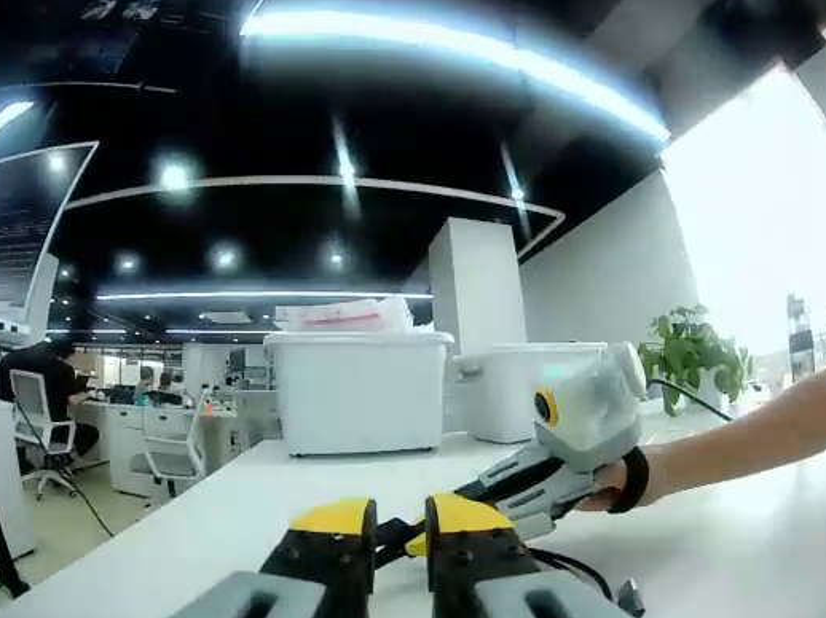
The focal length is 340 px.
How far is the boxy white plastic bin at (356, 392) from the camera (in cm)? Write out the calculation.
True span ~ 37.6 cm
Opposite edges: (278, 394), (442, 394)
Span in pixels = 442 - 278 = 164 px
Distance = focal length * true span / span in pixels = 340 * 37.6 / 164 = 78.0 cm
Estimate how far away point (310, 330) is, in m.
0.80
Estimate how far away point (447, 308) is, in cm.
331.7
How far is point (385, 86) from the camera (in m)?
1.93
